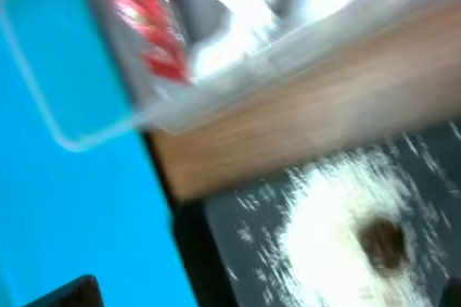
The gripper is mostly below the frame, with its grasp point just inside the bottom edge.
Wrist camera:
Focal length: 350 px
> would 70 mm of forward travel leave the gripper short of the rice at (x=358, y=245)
yes
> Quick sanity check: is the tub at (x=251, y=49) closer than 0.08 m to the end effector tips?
no
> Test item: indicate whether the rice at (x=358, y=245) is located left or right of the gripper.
right
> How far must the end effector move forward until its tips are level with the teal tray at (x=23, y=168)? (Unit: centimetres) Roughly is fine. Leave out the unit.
28
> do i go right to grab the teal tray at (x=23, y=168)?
no
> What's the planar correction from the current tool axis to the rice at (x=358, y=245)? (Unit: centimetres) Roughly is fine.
right by 7, down by 9
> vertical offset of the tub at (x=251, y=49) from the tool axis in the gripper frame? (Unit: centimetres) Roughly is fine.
up by 4
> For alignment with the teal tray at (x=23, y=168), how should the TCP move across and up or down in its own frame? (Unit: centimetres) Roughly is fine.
left by 27, down by 9
